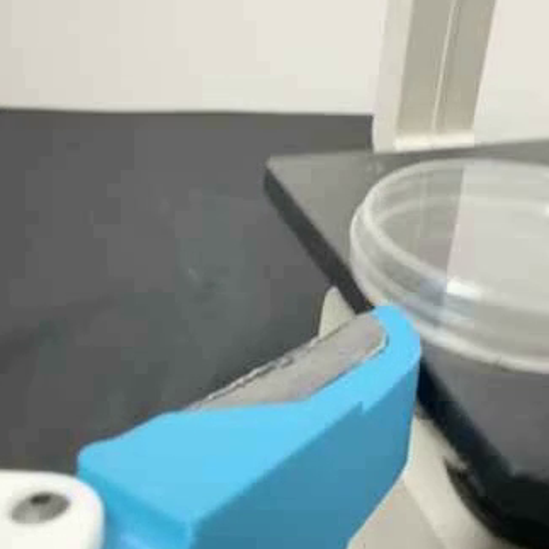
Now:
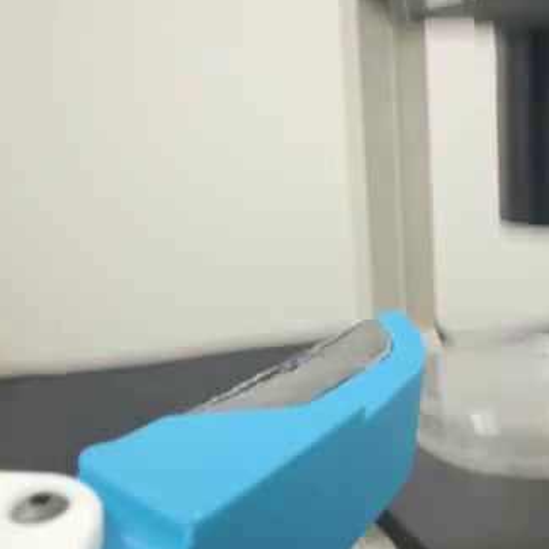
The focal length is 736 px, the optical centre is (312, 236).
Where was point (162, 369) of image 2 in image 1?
[129, 123]
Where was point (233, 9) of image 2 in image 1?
out of view
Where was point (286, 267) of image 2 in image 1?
[277, 29]
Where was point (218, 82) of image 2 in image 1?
out of view
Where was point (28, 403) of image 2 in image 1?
out of view
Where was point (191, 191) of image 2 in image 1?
out of view
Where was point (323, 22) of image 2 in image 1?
out of view
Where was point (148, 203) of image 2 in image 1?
out of view
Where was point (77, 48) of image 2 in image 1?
out of view
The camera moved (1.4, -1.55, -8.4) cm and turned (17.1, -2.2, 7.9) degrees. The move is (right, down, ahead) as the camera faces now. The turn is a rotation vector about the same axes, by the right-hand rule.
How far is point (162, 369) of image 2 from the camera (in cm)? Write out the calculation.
Match in image 1: (129, 123)
Lens distortion: small
Without the rotation = (129, 123) rotated by (-17.1, 2.2, -7.9) degrees = (160, 368)
Disparity in x = 160 - 162 = -2 px, too small to triangulate
Estimated depth ≈ 99.6 cm
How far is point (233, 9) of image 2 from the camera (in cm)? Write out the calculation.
Match in image 1: out of view, so can't triangulate
Estimated depth ≈ 98.6 cm
